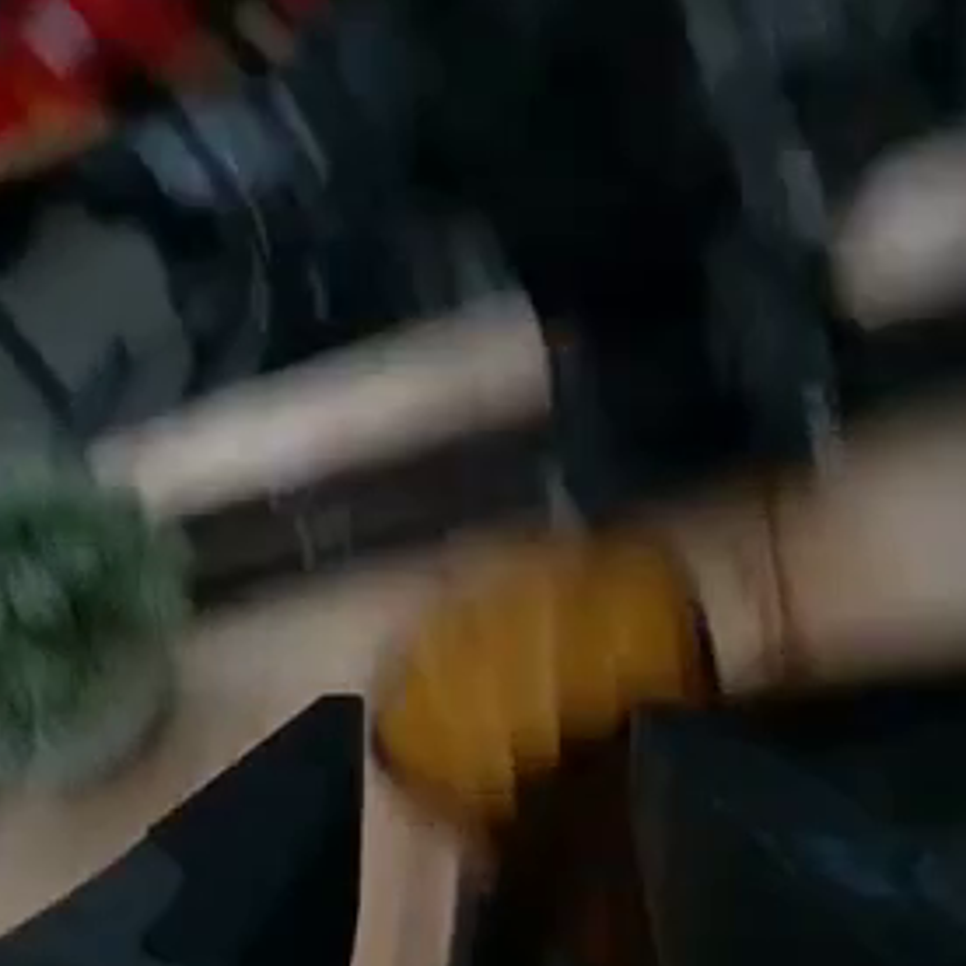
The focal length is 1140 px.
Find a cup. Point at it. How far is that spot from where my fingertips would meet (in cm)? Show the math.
Where the fingertips would meet: at (519, 765), depth ≈ 11.0 cm
Cup: at (547, 666), depth ≈ 27.9 cm
Forward = object depth − fingertip depth = 27.9 − 11.0 = 16.9 cm
Right of the fingertips ≈ 2.3 cm
Down from the fingertips ≈ 0.5 cm
Total distance = √(forward² + right² + down²) = √(16.9² + 2.3² + 0.5²) = 17.1 cm
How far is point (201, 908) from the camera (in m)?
0.065
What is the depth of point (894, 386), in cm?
44.9
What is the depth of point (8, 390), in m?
3.398
